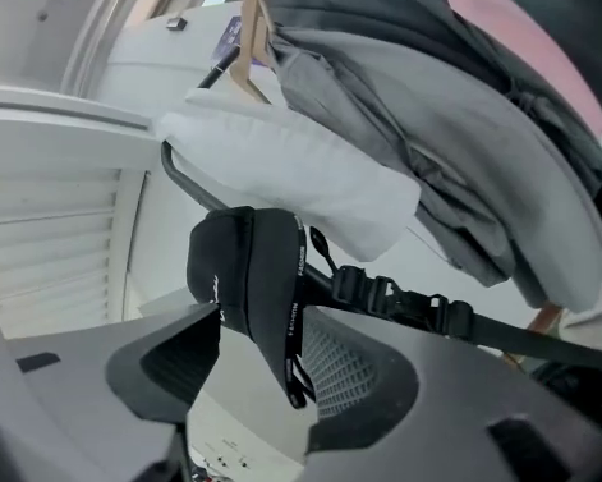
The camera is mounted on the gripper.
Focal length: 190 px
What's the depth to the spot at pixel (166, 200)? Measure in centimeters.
105.6 centimeters
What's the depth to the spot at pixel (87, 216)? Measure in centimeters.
93.2 centimeters
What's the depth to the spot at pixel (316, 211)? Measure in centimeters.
22.6 centimeters
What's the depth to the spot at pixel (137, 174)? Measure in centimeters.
102.8 centimeters
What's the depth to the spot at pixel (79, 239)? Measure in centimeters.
95.1 centimeters
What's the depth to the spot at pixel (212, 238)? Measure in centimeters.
17.8 centimeters
